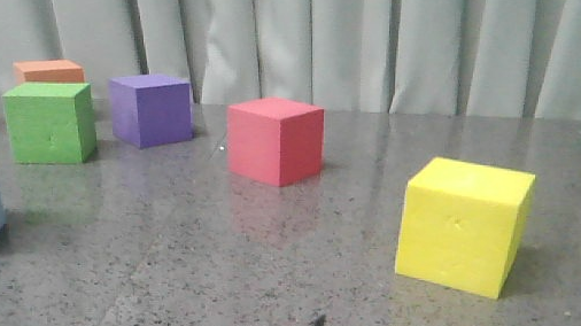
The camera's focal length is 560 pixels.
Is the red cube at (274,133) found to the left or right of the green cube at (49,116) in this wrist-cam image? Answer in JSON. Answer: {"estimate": "right"}
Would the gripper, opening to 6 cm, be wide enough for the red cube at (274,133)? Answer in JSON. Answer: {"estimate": false}
